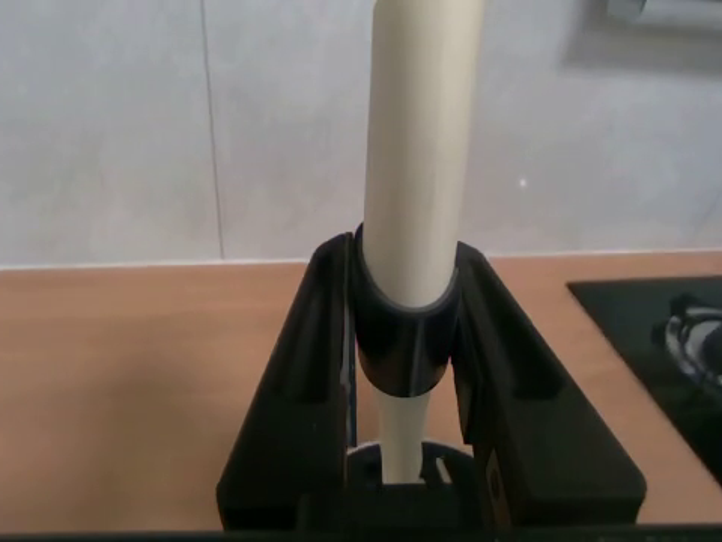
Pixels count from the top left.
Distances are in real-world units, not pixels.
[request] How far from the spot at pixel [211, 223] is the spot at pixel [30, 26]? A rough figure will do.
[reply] ~30 cm
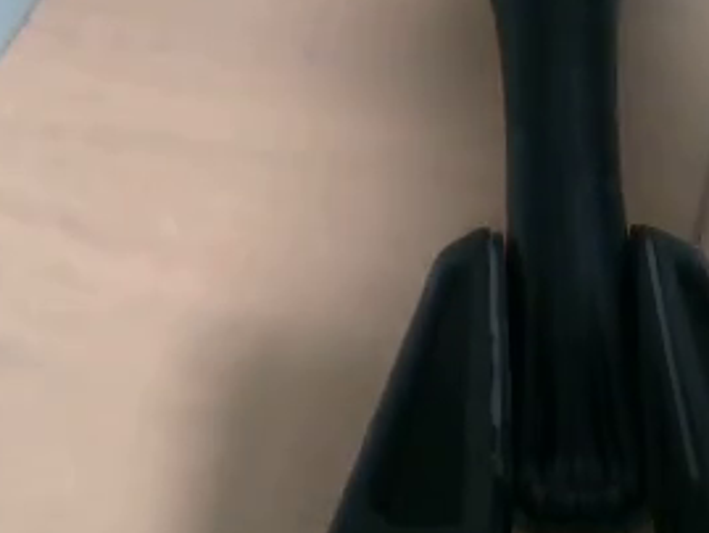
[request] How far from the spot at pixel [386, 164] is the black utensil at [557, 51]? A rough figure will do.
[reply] ~5 cm
